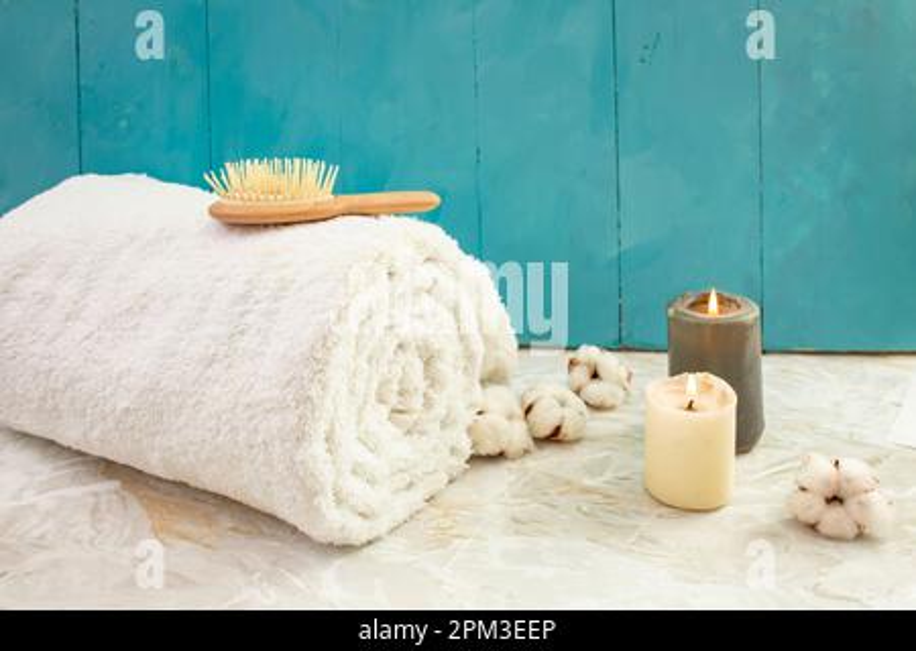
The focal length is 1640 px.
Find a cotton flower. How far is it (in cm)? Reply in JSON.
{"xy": [839, 499], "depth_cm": 109.6}
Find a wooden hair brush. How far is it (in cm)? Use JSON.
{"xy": [298, 194], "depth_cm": 118.3}
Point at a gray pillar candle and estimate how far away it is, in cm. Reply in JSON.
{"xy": [721, 350], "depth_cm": 120.4}
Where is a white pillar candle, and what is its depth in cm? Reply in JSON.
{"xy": [691, 440], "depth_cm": 113.2}
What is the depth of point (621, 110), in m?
1.426
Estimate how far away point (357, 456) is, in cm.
109.6
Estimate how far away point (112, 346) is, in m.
1.161
